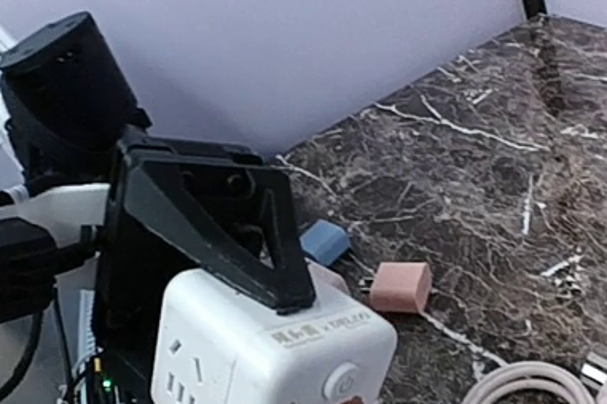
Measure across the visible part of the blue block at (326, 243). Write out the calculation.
Physical size: about 4.3 cm
Opposite edges: (309, 226), (340, 257)
Size in the image = sqrt((340 - 309)^2 + (257 - 226)^2) = 44 px
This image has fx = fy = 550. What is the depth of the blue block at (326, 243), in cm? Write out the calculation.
Distance = focal length * physical size / size in the image = 550 * 4.3 / 44 = 53.8 cm
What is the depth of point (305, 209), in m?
0.630
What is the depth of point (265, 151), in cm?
80.1
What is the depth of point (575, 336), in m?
0.339
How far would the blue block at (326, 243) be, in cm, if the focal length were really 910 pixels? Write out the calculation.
Distance = focal length * physical size / size in the image = 910 * 4.3 / 44 = 88.9 cm
